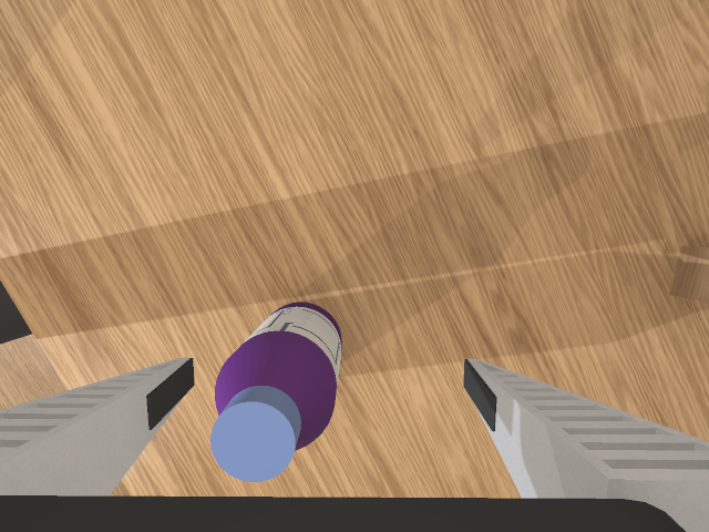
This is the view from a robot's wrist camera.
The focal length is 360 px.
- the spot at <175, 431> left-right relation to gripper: left
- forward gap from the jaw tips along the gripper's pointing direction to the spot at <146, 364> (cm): 10.1
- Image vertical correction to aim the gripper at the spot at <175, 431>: down
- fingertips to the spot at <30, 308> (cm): 22.9
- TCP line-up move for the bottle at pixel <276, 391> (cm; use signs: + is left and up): (2.0, -0.8)
